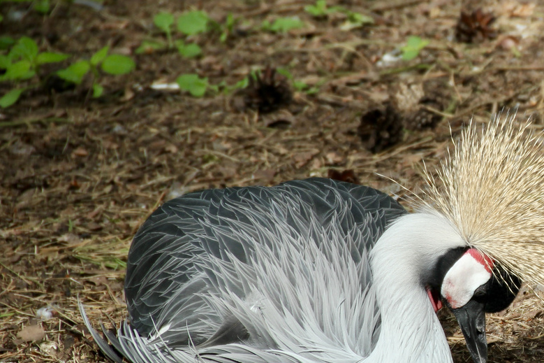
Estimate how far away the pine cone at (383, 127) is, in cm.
945.3
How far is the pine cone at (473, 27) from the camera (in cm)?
1084.4
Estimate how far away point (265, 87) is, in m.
10.031
